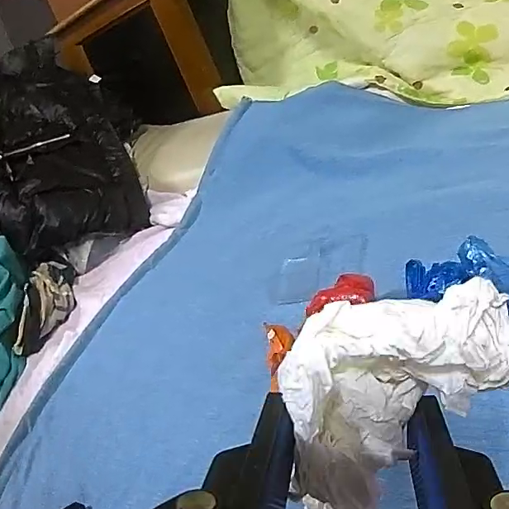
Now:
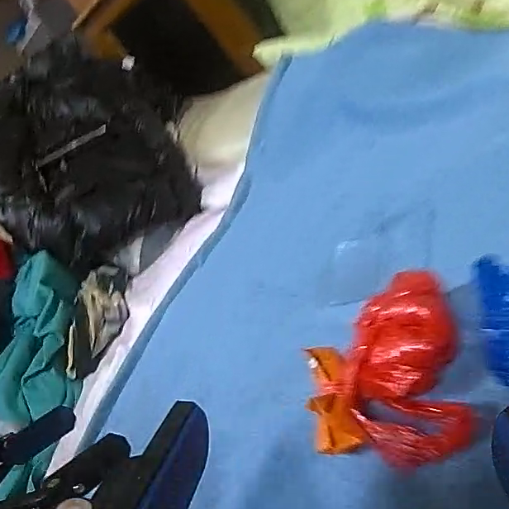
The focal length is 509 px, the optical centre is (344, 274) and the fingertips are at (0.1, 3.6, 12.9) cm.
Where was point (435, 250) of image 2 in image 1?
[365, 269]
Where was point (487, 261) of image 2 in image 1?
[412, 263]
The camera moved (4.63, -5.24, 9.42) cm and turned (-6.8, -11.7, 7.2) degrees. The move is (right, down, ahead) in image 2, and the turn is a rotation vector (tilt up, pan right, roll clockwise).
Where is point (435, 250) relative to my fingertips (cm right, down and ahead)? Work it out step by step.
Match in image 1: (365, 269)
Lens distortion: small
Without the rotation = (365, 269) rotated by (6.8, 11.7, -7.2) degrees = (467, 198)
Parallax in y = 198 − 250 = -52 px
Pixels from centre = 198 − 274 = -76 px
Depth = (focal length × move down − pixels from centre × move ahead) ÷ parallax = (509 × (-5.24) − (-76) × 9.42) ÷ (-52) = (-2667.16 − (-715.92)) ÷ (-52) = -1951.24 ÷ (-52) = 37.5 cm
Right of the camera = (x − centre x) × depth ÷ focal length = (435 − 344) × 37.5 ÷ 509 = 6.7 cm
Down from the camera = (y − centre y) × depth ÷ focal length = (250 − 274) × 37.5 ÷ 509 = -1.8 cm
From the fingertips = (right, down, depth) − fingertips = (6.7, -1.8, 37.5) − (0.1, 3.6, 12.9) = (6.6, -5.4, 24.6) cm
Between the fingers? no
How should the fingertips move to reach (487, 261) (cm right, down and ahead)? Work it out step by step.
Match in image 1: (412, 263)
Lens distortion: small
Without the rotation = (412, 263) rotated by (6.8, 11.7, -7.2) degrees = (518, 184)
Parallax in y = 184 − 261 = -77 px
Pixels from centre = 184 − 274 = -90 px
Depth = (focal length × move down − pixels from centre × move ahead) ÷ parallax = (509 × (-5.24) − (-90) × 9.42) ÷ (-77) = (-2667.16 − (-847.8)) ÷ (-77) = -1819.36 ÷ (-77) = 23.6 cm
Right of the camera ≈ 6.8 cm
Down from the camera ≈ -0.6 cm
From the fingertips = (right, down, depth) − fingertips = (6.8, -0.6, 23.6) − (0.1, 3.6, 12.9) = (6.7, -4.2, 10.7) cm
Between the fingers? no
